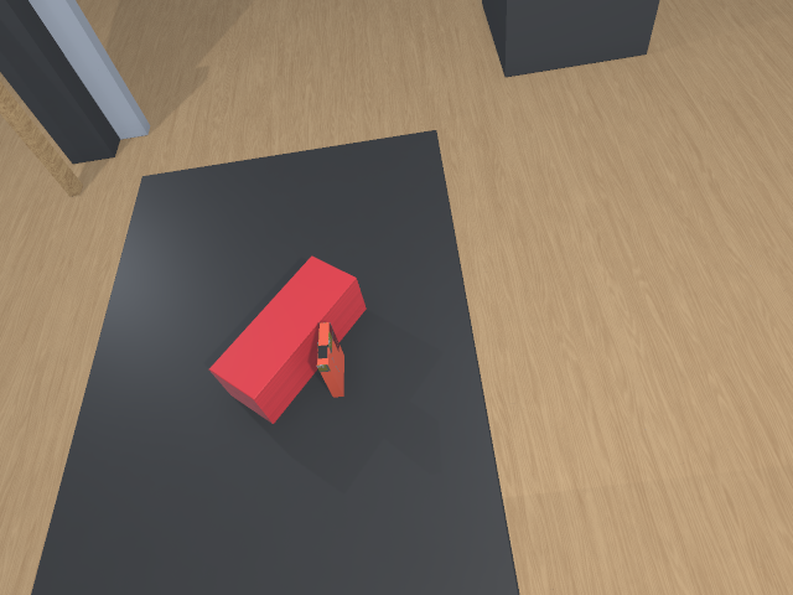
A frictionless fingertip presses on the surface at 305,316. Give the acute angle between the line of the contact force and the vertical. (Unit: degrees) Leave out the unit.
0
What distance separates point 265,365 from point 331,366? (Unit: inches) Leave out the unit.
3
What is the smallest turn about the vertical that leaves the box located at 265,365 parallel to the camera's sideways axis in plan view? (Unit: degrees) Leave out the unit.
55
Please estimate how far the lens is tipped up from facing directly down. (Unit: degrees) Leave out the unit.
36
